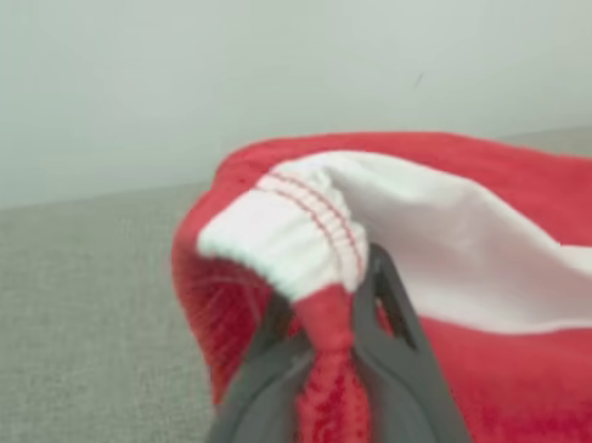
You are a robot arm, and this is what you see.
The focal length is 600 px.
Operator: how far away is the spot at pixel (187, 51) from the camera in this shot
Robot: 18.8 in.
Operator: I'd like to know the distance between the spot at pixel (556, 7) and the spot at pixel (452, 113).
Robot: 5.6 in.
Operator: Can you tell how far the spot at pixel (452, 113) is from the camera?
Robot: 23.4 in.
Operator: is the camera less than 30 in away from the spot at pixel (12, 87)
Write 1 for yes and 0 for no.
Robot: 1
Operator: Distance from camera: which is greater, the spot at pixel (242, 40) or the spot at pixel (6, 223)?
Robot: The spot at pixel (242, 40).
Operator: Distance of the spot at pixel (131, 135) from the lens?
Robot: 19.6 in.
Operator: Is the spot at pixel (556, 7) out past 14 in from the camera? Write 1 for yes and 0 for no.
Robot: 1
